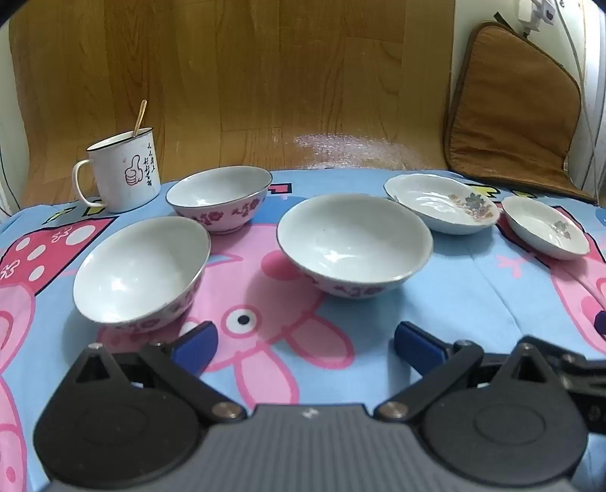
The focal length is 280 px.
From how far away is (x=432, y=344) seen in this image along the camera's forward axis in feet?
0.34

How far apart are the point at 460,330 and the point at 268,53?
39.5cm

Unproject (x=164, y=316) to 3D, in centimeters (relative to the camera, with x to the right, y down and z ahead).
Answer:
(-7.2, 2.9, 12.5)

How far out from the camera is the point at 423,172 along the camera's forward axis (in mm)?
379

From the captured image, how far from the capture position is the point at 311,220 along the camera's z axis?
0.611 feet

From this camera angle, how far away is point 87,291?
128 mm

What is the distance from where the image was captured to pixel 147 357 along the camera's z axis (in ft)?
0.26

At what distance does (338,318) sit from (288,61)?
35.4 cm

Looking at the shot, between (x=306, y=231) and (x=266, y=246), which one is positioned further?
(x=266, y=246)

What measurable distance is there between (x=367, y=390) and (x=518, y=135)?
54.2 centimetres

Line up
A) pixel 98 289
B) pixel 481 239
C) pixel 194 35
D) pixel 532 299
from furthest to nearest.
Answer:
pixel 194 35
pixel 481 239
pixel 532 299
pixel 98 289

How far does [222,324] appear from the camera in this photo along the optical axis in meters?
0.16

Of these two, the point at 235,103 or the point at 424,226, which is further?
the point at 235,103

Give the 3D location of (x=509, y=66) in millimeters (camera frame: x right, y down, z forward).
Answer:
(341, -329, 299)

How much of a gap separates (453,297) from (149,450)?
18.4cm

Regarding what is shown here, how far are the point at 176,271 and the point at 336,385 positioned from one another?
0.12 metres

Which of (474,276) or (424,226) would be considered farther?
(474,276)

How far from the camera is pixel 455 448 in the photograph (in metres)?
0.04

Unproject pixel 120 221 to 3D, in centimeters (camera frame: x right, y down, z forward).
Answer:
(-21.1, -4.2, 26.1)

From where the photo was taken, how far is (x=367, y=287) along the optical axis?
0.446 feet

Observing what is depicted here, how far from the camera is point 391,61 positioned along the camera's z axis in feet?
1.08

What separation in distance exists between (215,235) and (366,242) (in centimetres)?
12.5

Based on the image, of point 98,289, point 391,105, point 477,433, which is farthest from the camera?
point 391,105
